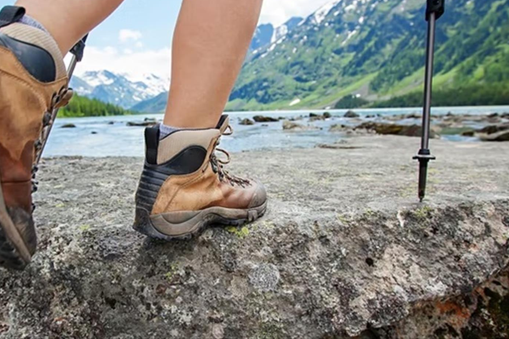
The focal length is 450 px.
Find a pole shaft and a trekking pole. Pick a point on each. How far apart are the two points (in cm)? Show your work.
Pole shaft: pixel (428, 80), depth: about 79.6 cm
Trekking pole: pixel (70, 70), depth: about 70.8 cm
Difference across the image: about 60.3 cm
Depth difference = 79.6 - 70.8 = 8.8 cm
Straight-line distance = sqrt(difference across the image^2 + depth difference^2) = sqrt(60.3^2 + 8.8^2) = 60.9 cm
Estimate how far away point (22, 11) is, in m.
0.537
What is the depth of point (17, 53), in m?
0.504
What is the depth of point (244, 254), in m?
0.665
